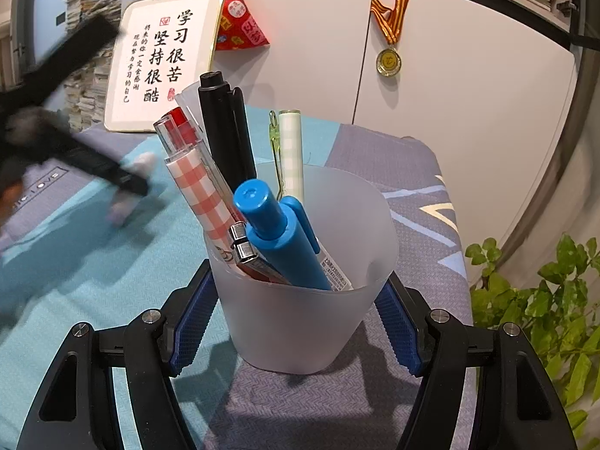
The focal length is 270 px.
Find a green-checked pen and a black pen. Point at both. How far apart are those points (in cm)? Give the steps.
Green-checked pen: pixel (291, 153), depth ≈ 11.0 cm
Black pen: pixel (226, 131), depth ≈ 7.7 cm
Offset across the image ≈ 1.9 cm
Depth offset = 11.0 − 7.7 = 3.3 cm
Total distance = √(offset across the image² + depth offset²) = √(1.9² + 3.3²) = 3.8 cm
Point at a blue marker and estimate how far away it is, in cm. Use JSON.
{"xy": [282, 235], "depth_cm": 5.6}
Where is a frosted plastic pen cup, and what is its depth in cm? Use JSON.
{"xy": [304, 308], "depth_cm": 7.6}
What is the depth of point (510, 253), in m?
0.616
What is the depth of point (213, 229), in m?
0.076
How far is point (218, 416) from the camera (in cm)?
9.6
